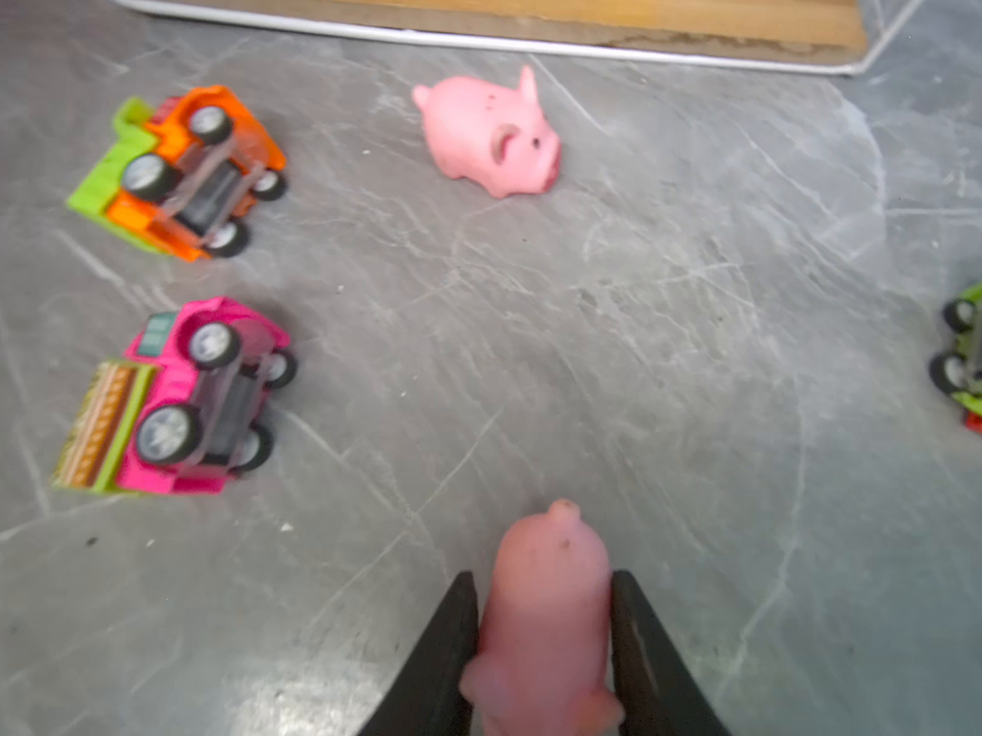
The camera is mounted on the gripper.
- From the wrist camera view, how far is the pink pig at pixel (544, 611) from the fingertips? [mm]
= 13
